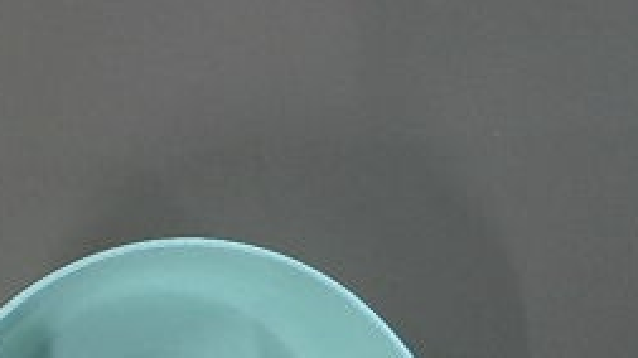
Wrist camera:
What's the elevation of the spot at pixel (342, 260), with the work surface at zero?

0.0 inches

